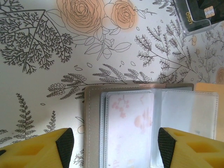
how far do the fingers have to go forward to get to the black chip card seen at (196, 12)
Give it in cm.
around 11.2 cm
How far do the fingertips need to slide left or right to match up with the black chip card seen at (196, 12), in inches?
right 3.8 in
